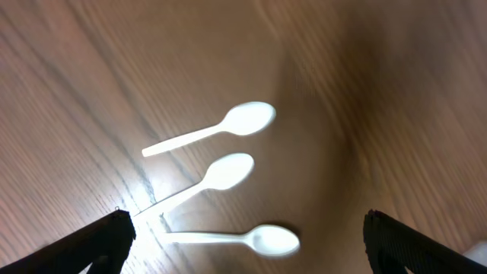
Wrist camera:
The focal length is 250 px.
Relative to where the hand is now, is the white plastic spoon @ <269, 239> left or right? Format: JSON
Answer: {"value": "right"}
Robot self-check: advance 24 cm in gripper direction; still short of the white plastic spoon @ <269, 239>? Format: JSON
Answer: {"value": false}
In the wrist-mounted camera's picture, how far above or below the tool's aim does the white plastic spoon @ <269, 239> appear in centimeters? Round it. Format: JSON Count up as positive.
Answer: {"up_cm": -18}
